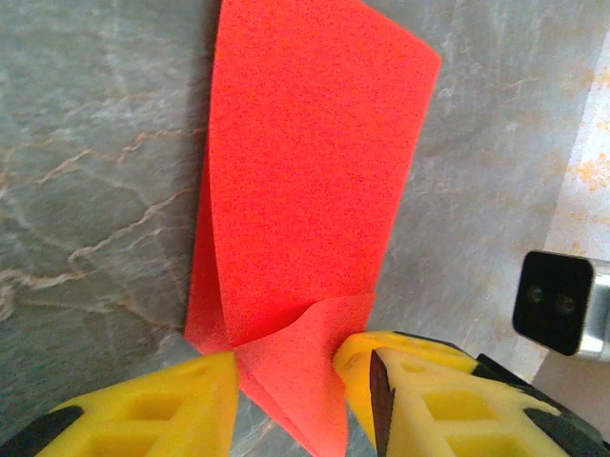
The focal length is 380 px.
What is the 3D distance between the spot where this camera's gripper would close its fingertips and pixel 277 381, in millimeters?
41

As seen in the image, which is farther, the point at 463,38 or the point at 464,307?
the point at 464,307

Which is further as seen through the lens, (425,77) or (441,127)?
(441,127)

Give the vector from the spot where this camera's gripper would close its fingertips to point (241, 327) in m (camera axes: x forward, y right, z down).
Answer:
(0.019, -0.019, -0.005)

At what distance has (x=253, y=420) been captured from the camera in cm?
13.2

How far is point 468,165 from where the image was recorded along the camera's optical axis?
233 mm

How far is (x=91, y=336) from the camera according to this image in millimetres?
82

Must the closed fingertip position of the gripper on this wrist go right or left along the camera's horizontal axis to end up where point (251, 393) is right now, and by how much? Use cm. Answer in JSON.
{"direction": "left", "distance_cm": 1.8}

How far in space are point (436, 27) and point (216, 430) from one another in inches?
6.80

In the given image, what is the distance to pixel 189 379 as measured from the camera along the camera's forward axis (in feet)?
0.246

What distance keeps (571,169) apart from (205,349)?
65.2 centimetres

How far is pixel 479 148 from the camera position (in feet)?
0.789

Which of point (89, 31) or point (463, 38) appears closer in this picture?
point (89, 31)

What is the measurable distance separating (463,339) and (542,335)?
18.0 cm

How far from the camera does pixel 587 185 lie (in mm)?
584

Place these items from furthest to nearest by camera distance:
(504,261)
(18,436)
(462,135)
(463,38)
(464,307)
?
1. (504,261)
2. (464,307)
3. (462,135)
4. (463,38)
5. (18,436)

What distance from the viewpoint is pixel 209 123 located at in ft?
0.298

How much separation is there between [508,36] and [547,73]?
129mm

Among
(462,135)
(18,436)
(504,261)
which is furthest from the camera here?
(504,261)

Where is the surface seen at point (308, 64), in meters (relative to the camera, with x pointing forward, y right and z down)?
(0.107, 0.002, -0.047)

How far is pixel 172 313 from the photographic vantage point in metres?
0.096

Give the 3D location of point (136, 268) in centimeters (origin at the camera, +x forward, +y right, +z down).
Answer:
(8.6, -3.8, 0.9)

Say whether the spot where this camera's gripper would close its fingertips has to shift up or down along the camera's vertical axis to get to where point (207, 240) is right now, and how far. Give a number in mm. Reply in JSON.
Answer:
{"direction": "up", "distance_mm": 32}

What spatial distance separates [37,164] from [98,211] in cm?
1.4

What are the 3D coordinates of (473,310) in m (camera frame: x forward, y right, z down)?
(0.330, 0.153, 0.072)

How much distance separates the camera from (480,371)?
160mm

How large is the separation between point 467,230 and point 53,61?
0.257 metres
